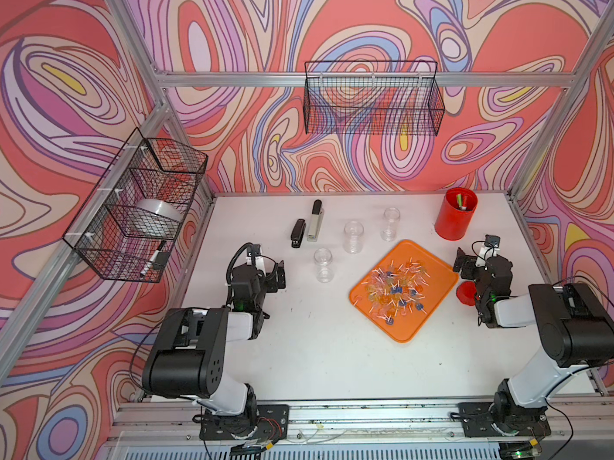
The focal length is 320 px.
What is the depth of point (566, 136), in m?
0.992
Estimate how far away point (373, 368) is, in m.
0.840
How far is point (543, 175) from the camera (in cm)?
109.5
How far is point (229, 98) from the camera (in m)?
0.971
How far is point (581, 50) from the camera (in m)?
0.864
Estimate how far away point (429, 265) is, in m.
1.023
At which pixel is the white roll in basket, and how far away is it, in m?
(148, 216), 0.711 m
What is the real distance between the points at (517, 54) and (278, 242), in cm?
90.4
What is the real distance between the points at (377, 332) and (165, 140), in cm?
76.3
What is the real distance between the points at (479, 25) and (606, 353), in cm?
79.6
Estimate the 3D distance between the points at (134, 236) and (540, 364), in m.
0.904
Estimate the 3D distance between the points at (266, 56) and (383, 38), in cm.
32.5
